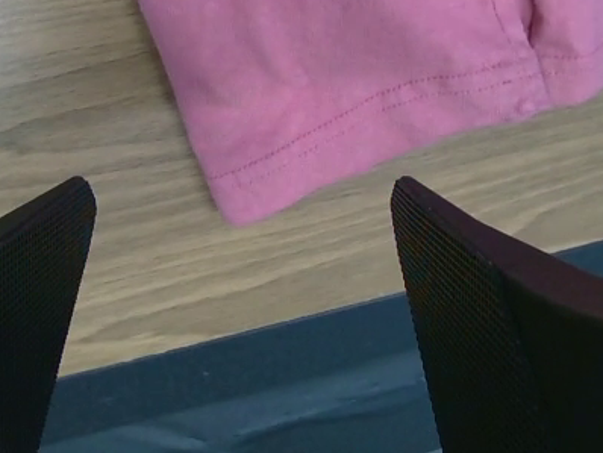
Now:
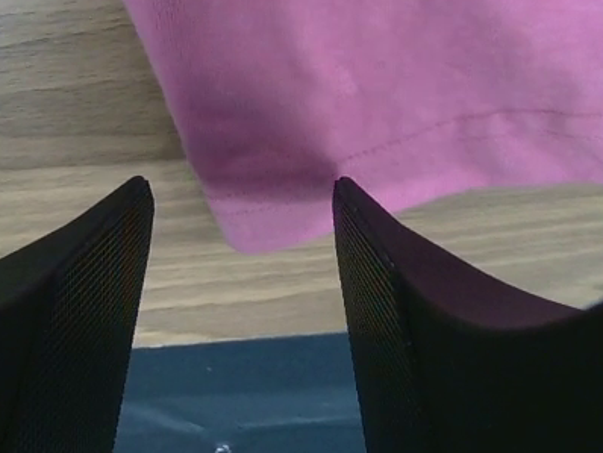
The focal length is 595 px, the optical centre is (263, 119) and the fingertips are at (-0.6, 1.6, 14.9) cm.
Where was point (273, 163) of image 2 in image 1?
[256, 146]
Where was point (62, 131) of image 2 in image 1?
[94, 143]
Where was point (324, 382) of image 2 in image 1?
[308, 372]
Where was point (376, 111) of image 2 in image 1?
[324, 94]
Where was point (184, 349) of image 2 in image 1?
[184, 353]
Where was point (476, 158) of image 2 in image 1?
[396, 121]
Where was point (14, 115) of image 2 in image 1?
[57, 133]
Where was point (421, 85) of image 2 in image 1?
[351, 71]
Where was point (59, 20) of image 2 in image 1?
[98, 52]
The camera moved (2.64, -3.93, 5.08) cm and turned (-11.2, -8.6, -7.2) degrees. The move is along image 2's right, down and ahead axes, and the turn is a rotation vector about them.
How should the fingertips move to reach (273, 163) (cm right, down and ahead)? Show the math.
Same point in image 1: (256, 146)
Lens distortion: small
Corrected for the turn = (256, 146) rotated by (11.2, 8.6, 7.2) degrees = (350, 33)
Parallax in y = 33 − 163 = -130 px
Pixels from centre = 33 − 119 = -86 px
Depth = (focal length × move down − pixels from centre × move ahead) ÷ parallax = (595 × (-3.93) − (-86) × 5.08) ÷ (-130) = (-2338.35 − (-436.88)) ÷ (-130) = -1901.47 ÷ (-130) = 14.6 cm
Right of the camera = (x − centre x) × depth ÷ focal length = (273 − 263) × 14.6 ÷ 595 = 0.2 cm
Down from the camera = (y − centre y) × depth ÷ focal length = (163 − 119) × 14.6 ÷ 595 = 1.1 cm
Offset = (right, down, depth) − fingertips = (0.2, 1.1, 14.6) − (-0.6, 1.6, 14.9) = (0.8, -0.5, -0.3) cm
Is that point where the fingertips would close? yes
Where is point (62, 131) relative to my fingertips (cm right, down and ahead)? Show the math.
Same point in image 1: (94, 143)
Lens distortion: small
Corrected for the turn = (94, 143) rotated by (11.2, 8.6, 7.2) degrees = (191, 11)
Parallax in x = 191 − 62 = 129 px
Pixels from centre = 191 − 263 = -72 px
Depth = (focal length × move right − pixels from centre × move ahead) ÷ parallax = (595 × 2.64 − (-72) × 5.08) ÷ 129 = (1570.8 − (-365.76)) ÷ 129 = 1936.56 ÷ 129 = 15.0 cm
Right of the camera = (x − centre x) × depth ÷ focal length = (62 − 263) × 15.0 ÷ 595 = -5.1 cm
Down from the camera = (y − centre y) × depth ÷ focal length = (131 − 119) × 15.0 ÷ 595 = 0.3 cm
Offset = (right, down, depth) − fingertips = (-5.1, 0.3, 15.0) − (-0.6, 1.6, 14.9) = (-4.5, -1.3, 0.1) cm
Is that point where the fingertips would close? maybe
